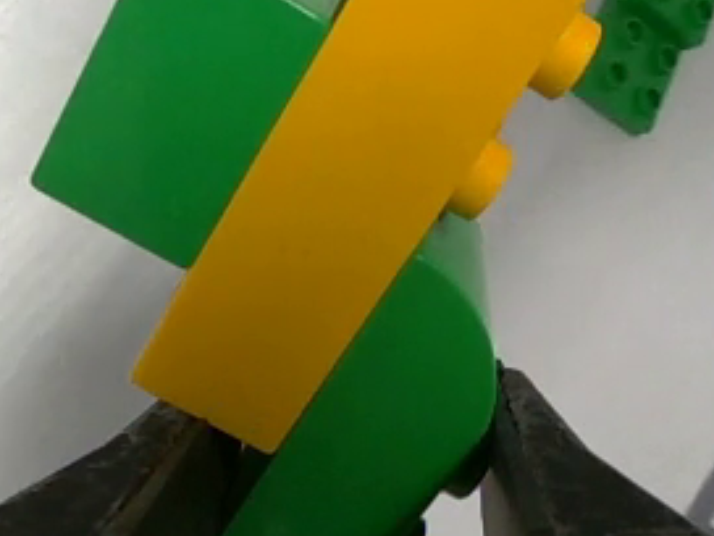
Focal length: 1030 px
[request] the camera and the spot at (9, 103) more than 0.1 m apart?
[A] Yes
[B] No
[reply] A
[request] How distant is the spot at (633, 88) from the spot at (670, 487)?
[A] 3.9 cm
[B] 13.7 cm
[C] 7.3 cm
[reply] B
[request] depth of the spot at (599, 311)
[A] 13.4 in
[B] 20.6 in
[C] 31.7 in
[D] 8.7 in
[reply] A
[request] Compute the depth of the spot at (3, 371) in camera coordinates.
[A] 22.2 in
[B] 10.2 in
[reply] B
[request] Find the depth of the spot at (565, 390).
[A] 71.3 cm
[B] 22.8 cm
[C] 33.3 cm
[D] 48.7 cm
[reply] C
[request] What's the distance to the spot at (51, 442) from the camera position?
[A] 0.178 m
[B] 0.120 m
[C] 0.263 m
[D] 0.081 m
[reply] C
